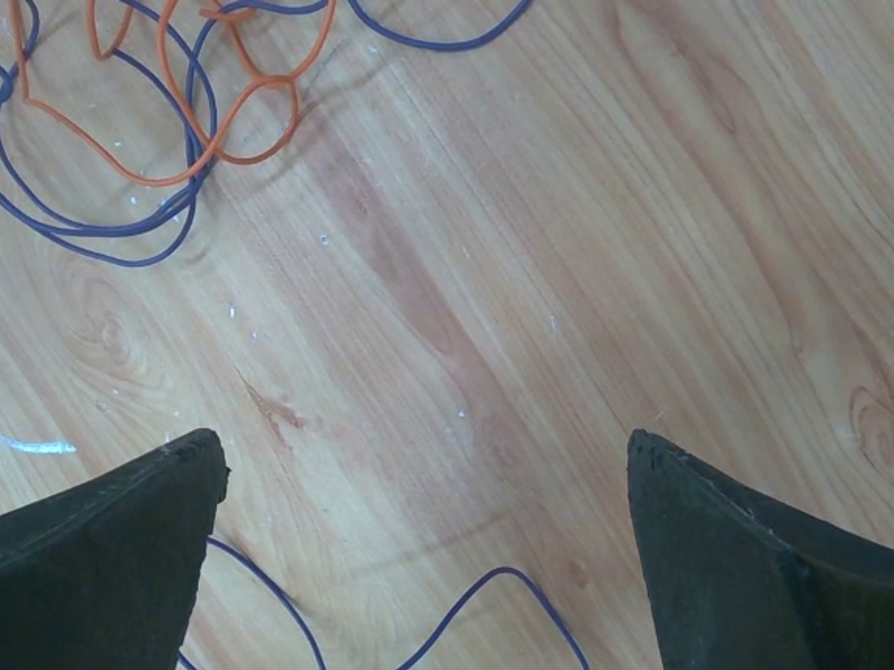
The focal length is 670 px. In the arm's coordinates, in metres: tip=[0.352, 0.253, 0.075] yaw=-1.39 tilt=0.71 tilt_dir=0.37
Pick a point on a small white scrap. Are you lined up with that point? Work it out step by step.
Small white scrap: pixel (37, 448)
Going straight down, the gripper lands at: (459, 391)
Error right in the image ~ -0.160 m
Error up in the image ~ -0.027 m
Image right, in the arm's axes = (cos(yaw), sin(yaw)) = (cos(-1.39), sin(-1.39)) = (0.180, -0.984)
Image up, in the arm's axes = (-sin(yaw), cos(yaw)) = (0.984, 0.180)
Move = error right * image right + error up * image up = -0.160 * (0.180, -0.984) + (-0.027) * (0.984, 0.180) = (-0.055, 0.153) m
Goal = tip + move = (0.352, 0.253) + (-0.055, 0.153) = (0.297, 0.406) m
Length of the move = sqrt((-0.055)**2 + 0.153**2) = 0.163 m
Lined up (within 0.02 m)? 0.163 >= 0.02, so no
